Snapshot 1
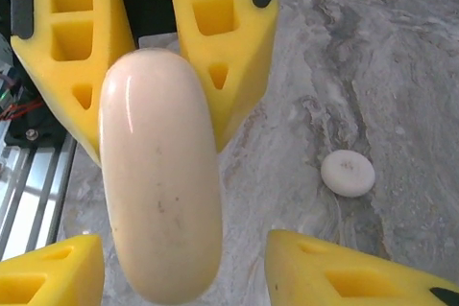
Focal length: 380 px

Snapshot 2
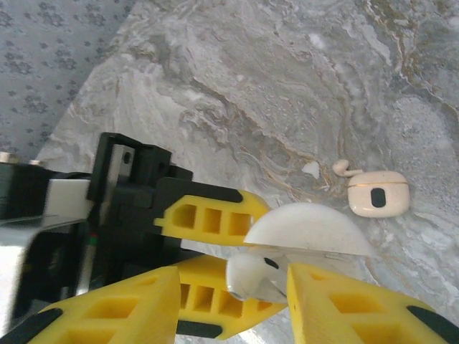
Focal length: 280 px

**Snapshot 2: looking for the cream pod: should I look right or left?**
Right

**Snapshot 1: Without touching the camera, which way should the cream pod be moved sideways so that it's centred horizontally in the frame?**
Right

